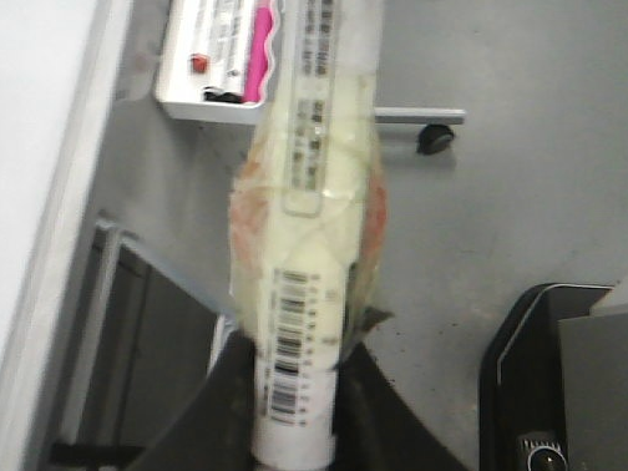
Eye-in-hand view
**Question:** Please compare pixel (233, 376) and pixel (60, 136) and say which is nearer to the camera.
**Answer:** Closer: pixel (233, 376)

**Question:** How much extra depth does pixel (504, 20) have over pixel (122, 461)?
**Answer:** Pixel (504, 20) sits 84.7cm further back.

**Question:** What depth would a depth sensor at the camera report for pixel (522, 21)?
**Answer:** The camera is 125.3cm from pixel (522, 21).

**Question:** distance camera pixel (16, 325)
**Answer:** 25.9cm.

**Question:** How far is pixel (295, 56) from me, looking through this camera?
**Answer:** The depth is 9.2cm.

